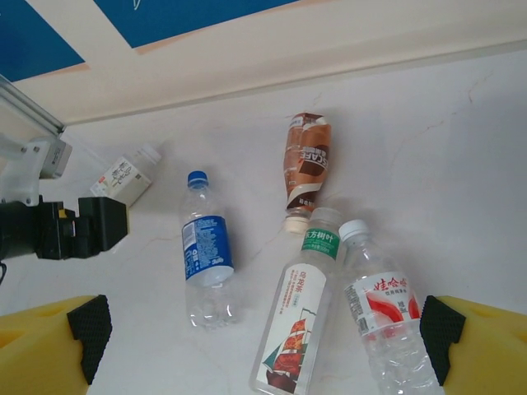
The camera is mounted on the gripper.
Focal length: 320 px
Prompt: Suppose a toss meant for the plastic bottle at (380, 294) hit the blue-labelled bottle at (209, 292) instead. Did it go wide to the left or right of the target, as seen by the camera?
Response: left

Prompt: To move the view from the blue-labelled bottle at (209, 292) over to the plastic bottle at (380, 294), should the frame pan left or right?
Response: right

